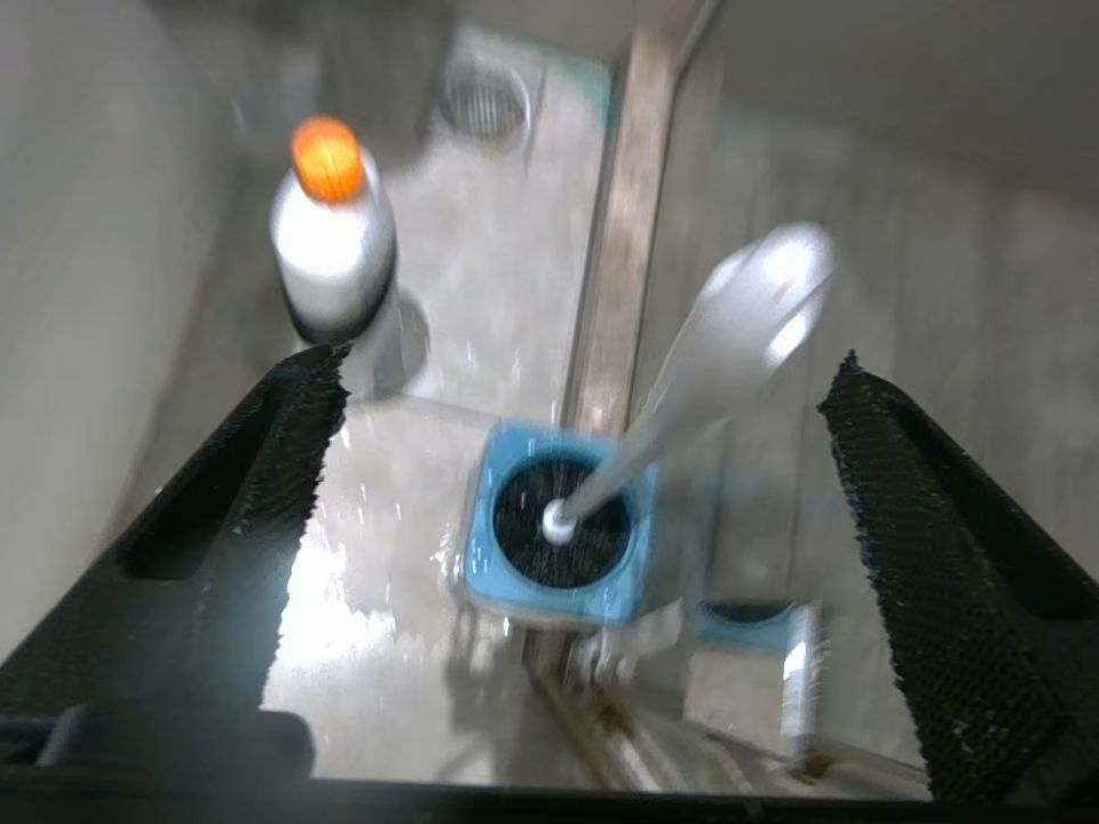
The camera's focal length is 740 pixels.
Q: Which half, top or bottom, does the cleaner occupy after the frame is given a three-quarter turn anticlockwise?
A: Top
Q: Would the cleaner need a longer hook than the round floor drain to pull it in to the camera?
A: No
Q: Tapping the cleaner on its right edge sends it which way, away from the centre or toward the centre of the image?
A: Away from the centre
